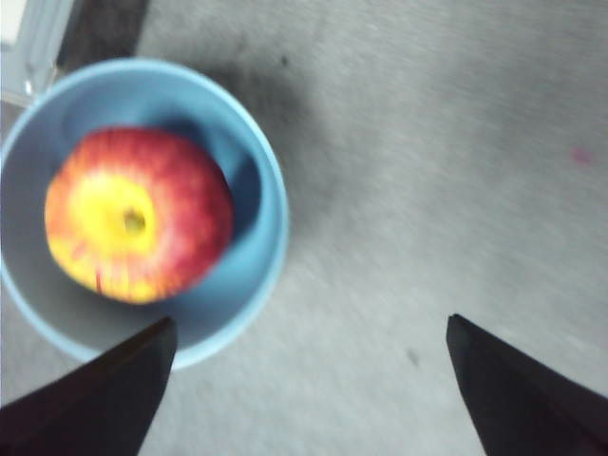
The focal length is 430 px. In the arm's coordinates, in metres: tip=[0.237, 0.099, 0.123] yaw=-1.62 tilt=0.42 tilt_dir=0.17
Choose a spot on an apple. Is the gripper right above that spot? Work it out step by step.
Apple: pixel (137, 214)
Going straight down, the gripper lands at: (330, 291)
Offset right in the picture ≈ -0.070 m
Offset up in the picture ≈ 0.036 m
Picture right, in the arm's axes = (cos(yaw), sin(yaw)) = (cos(-1.62), sin(-1.62)) = (-0.049, -0.999)
Picture up, in the arm's axes = (-sin(yaw), cos(yaw)) = (0.999, -0.049)
Move = offset right × picture right + offset up × picture up = -0.070 × (-0.049, -0.999) + 0.036 × (0.999, -0.049) = (0.039, 0.068) m
Goal = tip + move = (0.237, 0.099) + (0.039, 0.068) = (0.276, 0.167) m
Length of the move = √(0.039² + 0.068²) = 0.078 m
Lined up (within 0.02 m)? 0.078 ≥ 0.02, so no
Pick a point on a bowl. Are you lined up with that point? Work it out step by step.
Bowl: pixel (261, 248)
Going straight down, the gripper lands at: (330, 291)
Offset right in the picture ≈ -0.029 m
Offset up in the picture ≈ 0.023 m
Picture right, in the arm's axes = (cos(yaw), sin(yaw)) = (cos(-1.62), sin(-1.62)) = (-0.049, -0.999)
Picture up, in the arm's axes = (-sin(yaw), cos(yaw)) = (0.999, -0.049)
Move = offset right × picture right + offset up × picture up = -0.029 × (-0.049, -0.999) + 0.023 × (0.999, -0.049) = (0.024, 0.028) m
Goal = tip + move = (0.237, 0.099) + (0.024, 0.028) = (0.261, 0.127) m
Length of the move = √(0.024² + 0.028²) = 0.037 m
Lined up (within 0.02 m)? 0.037 ≥ 0.02, so no
